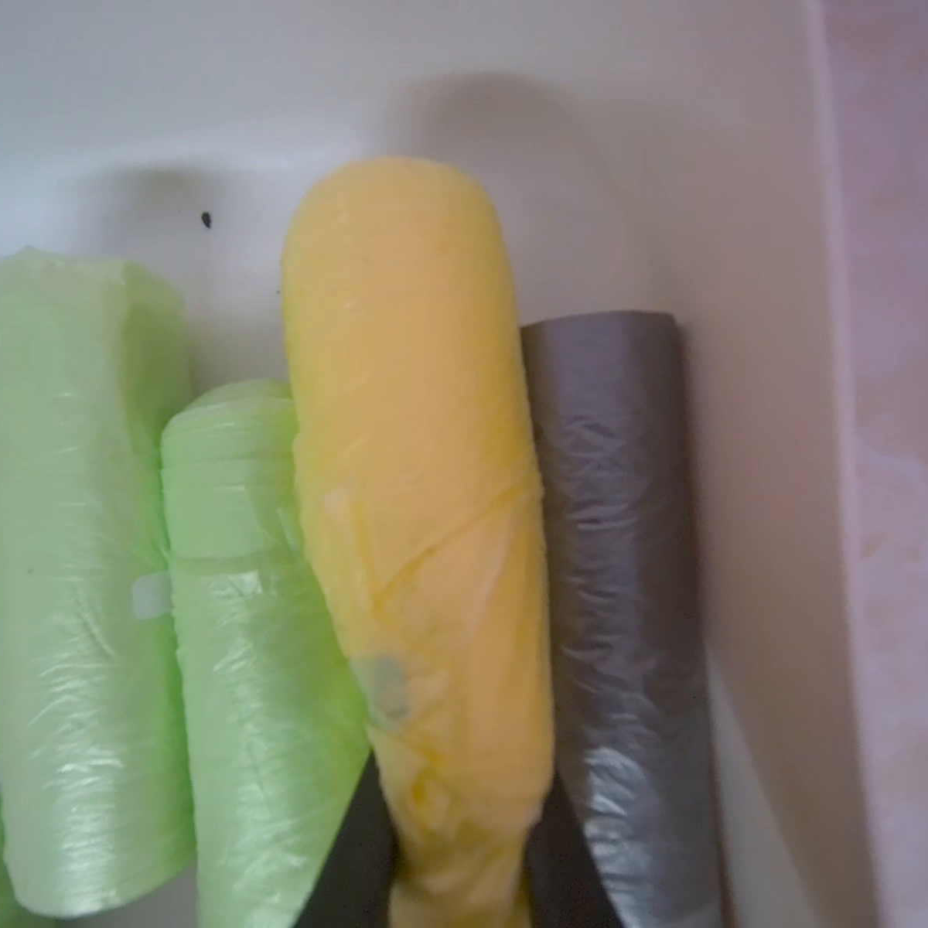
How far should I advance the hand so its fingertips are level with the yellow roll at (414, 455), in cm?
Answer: around 0.6 cm
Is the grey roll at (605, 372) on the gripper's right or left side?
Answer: right
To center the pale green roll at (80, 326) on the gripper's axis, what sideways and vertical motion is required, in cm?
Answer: 8.0 cm left, 6.2 cm up
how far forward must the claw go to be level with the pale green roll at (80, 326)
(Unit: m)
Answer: around 0.051 m
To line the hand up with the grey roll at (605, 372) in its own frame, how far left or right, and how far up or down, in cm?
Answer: 3.4 cm right, 5.5 cm up
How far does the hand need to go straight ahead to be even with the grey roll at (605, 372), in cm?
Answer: around 4.6 cm
